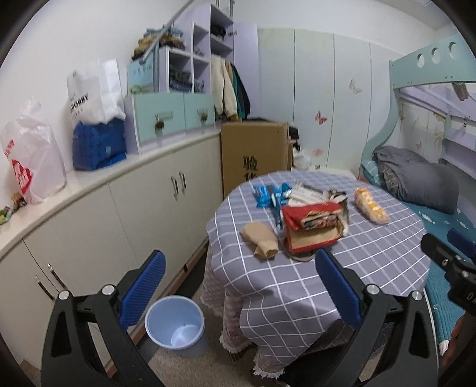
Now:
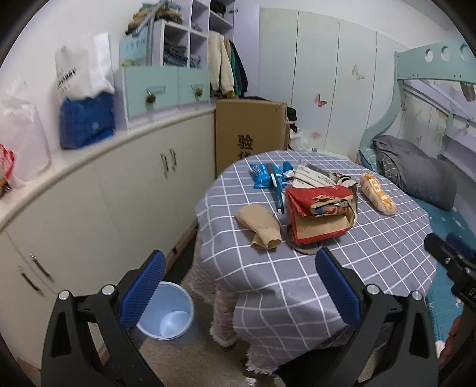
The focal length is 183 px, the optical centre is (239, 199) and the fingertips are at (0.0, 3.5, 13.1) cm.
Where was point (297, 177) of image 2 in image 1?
[292, 196]
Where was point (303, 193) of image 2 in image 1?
[296, 210]
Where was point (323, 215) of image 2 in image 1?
[313, 228]
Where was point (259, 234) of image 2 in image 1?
[260, 246]
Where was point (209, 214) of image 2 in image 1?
[218, 231]
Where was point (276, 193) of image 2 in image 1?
[276, 212]
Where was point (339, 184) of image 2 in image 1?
[330, 200]
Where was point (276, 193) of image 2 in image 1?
[275, 211]
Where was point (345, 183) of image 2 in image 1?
[336, 199]
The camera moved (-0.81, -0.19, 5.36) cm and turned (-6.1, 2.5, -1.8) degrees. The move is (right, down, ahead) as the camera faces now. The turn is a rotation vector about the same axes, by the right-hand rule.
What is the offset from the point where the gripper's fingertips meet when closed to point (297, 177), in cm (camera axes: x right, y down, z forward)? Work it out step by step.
Match in image 1: (292, 196)
Lens distortion: small
Without the rotation = (292, 196) rotated by (6.1, -2.5, 1.8) degrees = (284, 178)
Parallax in x = 284 - 297 = -13 px
Pixels from centre = 284 - 239 = 45 px
Depth = (focal length × move right - pixels from centre × move ahead) / parallax = (183 × (-0.81) - 45 × 5.36) / (-13) = (-148.23 - 241.2) / (-13) = -389.43 / (-13) = 30.0 cm
Right of the camera ≈ 9.8 cm
Down from the camera ≈ -3.7 cm
Offset = (right, down, depth) - fingertips = (9.8, -3.7, 30.0) - (0.0, 3.5, 13.1) = (9.8, -7.2, 16.9) cm
Between the fingers? no
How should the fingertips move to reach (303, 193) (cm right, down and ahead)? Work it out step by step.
Match in image 1: (296, 210)
Lens distortion: small
Without the rotation = (296, 210) rotated by (6.1, -2.5, 1.8) degrees = (287, 192)
Parallax in x = 287 - 303 = -16 px
Pixels from centre = 287 - 239 = 48 px
Depth = (focal length × move right - pixels from centre × move ahead) / parallax = (183 × (-0.81) - 48 × 5.36) / (-16) = (-148.23 - 257.28) / (-16) = -405.51 / (-16) = 25.3 cm
Right of the camera ≈ 9.3 cm
Down from the camera ≈ -0.9 cm
Offset = (right, down, depth) - fingertips = (9.3, -0.9, 25.3) - (0.0, 3.5, 13.1) = (9.3, -4.4, 12.2) cm
Between the fingers? no
